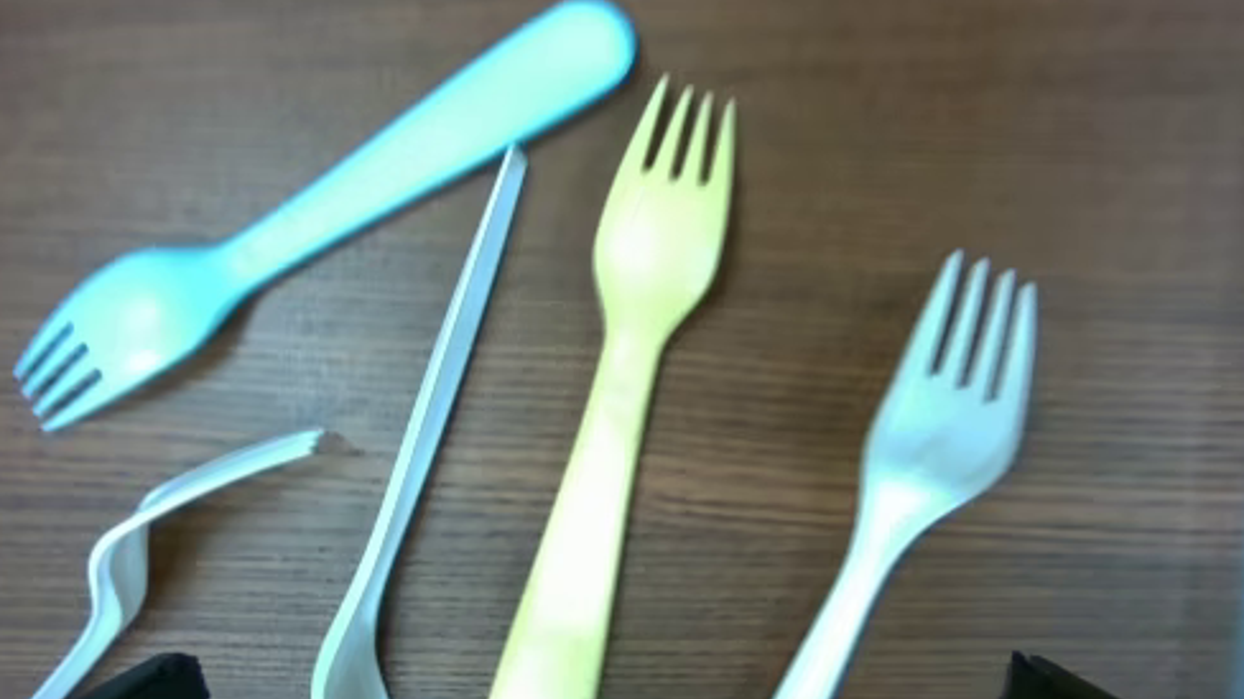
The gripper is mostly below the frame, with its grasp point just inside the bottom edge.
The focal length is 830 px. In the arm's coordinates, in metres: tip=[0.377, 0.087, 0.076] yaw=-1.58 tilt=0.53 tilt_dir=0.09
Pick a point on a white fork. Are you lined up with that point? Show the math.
White fork: at (947, 429)
Spot straight below the gripper: (624, 587)
Offset right in the image ≈ 0.066 m
Offset up in the image ≈ 0.035 m
Image right, in the arm's axes = (cos(yaw), sin(yaw)) = (cos(-1.58), sin(-1.58)) = (-0.009, -1.000)
Image up, in the arm's axes = (-sin(yaw), cos(yaw)) = (1.000, -0.009)
Move = offset right × image right + offset up × image up = 0.066 × (-0.009, -1.000) + 0.035 × (1.000, -0.009) = (0.034, -0.066) m
Goal = tip + move = (0.377, 0.087) + (0.034, -0.066) = (0.411, 0.021) m
Distance to move = √(0.034² + (-0.066)²) = 0.074 m
Lined up (within 0.02 m)? 0.074 ≥ 0.02, so no
